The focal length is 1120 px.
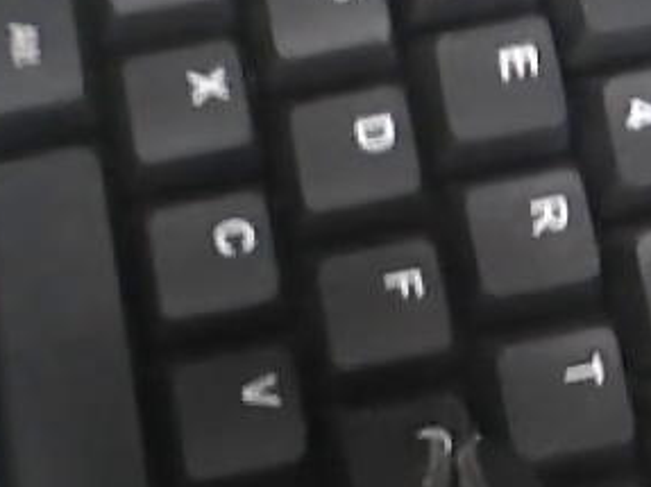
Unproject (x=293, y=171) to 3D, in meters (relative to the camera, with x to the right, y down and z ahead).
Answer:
(-0.004, -0.009, 0.137)

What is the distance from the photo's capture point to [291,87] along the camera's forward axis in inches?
5.48

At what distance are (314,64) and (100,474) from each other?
55mm

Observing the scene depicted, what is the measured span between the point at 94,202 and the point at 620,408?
6.8 cm

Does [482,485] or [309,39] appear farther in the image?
[309,39]

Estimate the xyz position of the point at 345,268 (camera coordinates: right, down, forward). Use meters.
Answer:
(0.002, 0.003, 0.134)

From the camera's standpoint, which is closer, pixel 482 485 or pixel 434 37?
pixel 482 485

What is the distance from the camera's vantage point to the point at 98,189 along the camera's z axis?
139 millimetres

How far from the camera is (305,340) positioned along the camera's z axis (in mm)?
135

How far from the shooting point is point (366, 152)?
0.136 m

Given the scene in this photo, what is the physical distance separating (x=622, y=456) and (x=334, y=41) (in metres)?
0.061

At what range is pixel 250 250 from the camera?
0.444 feet

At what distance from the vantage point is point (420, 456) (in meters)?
0.110

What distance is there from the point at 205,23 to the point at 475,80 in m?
0.034

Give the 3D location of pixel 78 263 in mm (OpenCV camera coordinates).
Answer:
(-29, 3, 138)

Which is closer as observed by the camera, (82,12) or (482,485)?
(482,485)

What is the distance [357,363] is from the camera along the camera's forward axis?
132mm

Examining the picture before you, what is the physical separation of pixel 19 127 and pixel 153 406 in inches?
1.51

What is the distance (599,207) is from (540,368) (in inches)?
0.84

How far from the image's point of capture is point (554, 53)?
0.136 m

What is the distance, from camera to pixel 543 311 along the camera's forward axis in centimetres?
13.2
